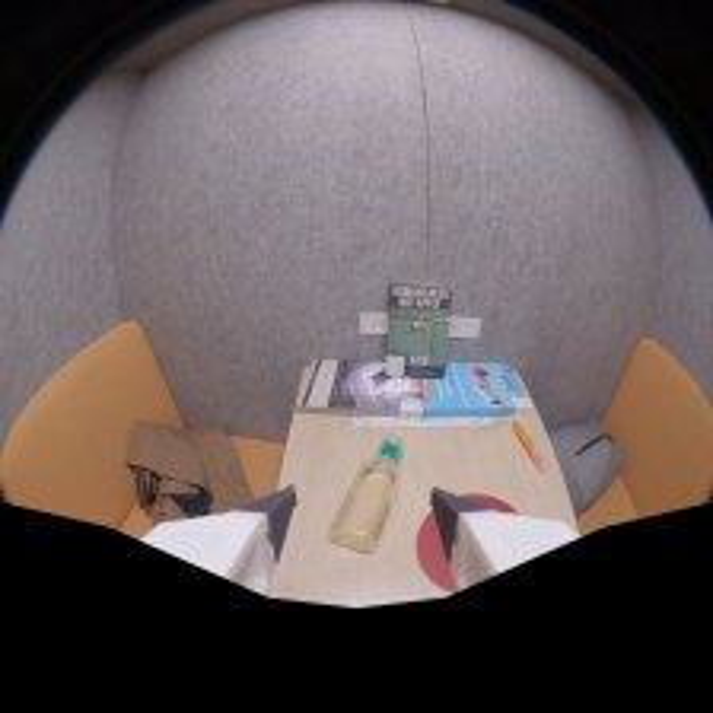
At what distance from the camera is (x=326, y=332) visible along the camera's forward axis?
0.68 meters

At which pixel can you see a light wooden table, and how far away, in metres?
(319, 453), 0.478 metres

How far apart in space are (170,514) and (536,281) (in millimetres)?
1095

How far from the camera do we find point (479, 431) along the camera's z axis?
1.676 ft

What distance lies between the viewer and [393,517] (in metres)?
0.36

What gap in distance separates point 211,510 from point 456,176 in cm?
100.6

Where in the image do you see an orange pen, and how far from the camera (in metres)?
[526, 444], 0.449 metres

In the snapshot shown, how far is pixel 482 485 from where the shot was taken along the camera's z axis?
1.308 feet

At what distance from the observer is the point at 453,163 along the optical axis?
456mm

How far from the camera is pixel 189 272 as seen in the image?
24.47 inches

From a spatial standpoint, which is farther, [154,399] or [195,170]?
[154,399]

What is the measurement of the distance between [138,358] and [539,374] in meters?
1.23

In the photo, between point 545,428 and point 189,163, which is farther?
point 545,428

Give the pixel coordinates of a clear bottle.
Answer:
[367, 501]

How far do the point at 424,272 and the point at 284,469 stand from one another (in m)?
0.49

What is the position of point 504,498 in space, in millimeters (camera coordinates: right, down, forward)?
(244, 231, 369)

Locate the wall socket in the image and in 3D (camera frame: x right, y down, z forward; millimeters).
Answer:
(466, 329), at (267, -71, 640)

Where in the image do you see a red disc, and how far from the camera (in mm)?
(434, 549), 306 mm

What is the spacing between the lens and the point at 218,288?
0.64m

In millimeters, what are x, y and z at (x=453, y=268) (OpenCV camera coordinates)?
(217, -201, 576)

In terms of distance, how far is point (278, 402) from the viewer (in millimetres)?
806

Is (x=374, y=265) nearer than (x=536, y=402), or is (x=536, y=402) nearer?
(x=374, y=265)
